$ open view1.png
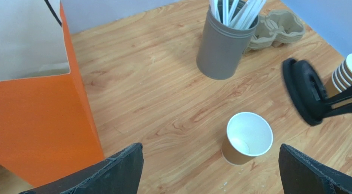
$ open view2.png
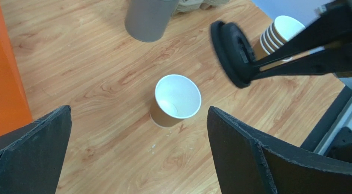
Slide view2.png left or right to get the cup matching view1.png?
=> Right.
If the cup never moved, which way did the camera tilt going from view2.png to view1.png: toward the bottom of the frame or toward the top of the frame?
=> Toward the top of the frame.
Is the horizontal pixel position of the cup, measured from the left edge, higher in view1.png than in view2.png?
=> Yes.
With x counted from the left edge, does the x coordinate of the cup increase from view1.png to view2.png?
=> No.
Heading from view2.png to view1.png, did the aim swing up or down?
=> Up.
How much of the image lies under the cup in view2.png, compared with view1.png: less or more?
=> More.
